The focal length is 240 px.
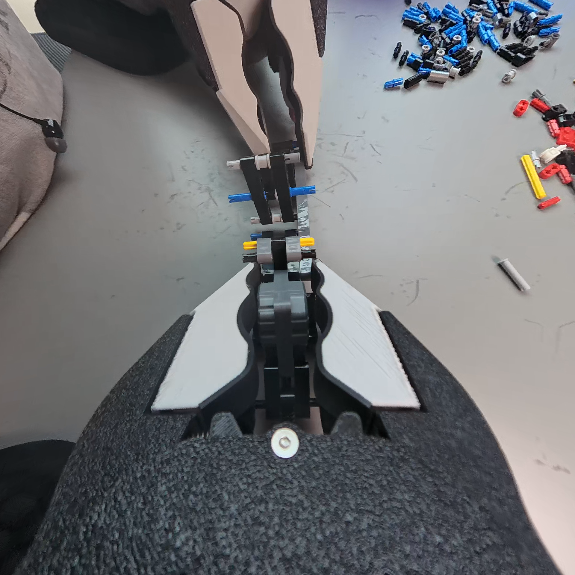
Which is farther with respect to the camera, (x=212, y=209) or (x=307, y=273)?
(x=212, y=209)

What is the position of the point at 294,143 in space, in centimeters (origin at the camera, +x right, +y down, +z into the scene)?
(0.6, -11.5, 19.1)

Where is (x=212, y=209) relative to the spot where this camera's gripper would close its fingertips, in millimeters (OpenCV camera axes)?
(-59, -47, 38)

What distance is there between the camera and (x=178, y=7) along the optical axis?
0.137 m

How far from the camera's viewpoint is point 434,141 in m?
0.205

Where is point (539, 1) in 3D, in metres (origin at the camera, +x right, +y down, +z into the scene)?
(0.261, -0.295, 0.249)

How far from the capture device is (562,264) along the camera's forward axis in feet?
0.559

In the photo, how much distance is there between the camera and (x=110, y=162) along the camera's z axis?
8.13 inches

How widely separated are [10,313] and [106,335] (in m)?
0.073

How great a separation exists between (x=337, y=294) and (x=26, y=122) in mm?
267

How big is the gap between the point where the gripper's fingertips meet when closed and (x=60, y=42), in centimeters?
35.0

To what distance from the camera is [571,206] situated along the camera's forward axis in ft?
0.602

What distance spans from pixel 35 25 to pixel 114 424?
46.4 centimetres

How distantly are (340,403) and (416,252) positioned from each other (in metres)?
0.145

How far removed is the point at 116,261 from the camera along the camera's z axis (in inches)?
7.06

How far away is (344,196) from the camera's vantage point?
0.192 m

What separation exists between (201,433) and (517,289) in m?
0.211

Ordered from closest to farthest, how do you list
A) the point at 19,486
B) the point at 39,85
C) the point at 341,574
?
the point at 341,574, the point at 19,486, the point at 39,85

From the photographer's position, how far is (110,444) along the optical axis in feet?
0.180

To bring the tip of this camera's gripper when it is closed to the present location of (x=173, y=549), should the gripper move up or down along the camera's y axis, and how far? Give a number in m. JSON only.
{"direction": "down", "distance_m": 0.056}

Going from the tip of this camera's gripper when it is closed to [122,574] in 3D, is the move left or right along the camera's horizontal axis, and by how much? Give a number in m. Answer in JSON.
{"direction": "left", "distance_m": 0.025}

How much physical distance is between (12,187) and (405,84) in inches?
13.25

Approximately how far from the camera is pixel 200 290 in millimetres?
171

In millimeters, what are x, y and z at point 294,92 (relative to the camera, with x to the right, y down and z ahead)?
(5, -132, 163)

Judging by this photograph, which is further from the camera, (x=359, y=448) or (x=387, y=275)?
(x=387, y=275)

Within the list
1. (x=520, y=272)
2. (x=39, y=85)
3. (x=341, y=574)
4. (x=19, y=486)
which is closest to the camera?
(x=341, y=574)
